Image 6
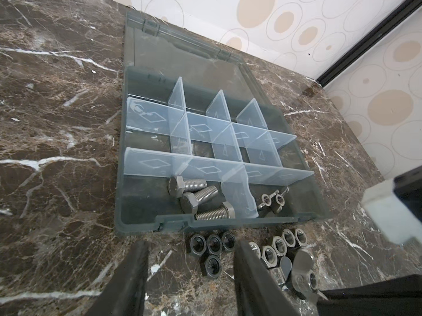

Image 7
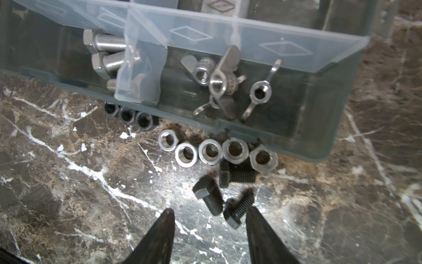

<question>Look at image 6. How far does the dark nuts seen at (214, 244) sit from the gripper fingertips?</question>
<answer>16.5 cm.</answer>
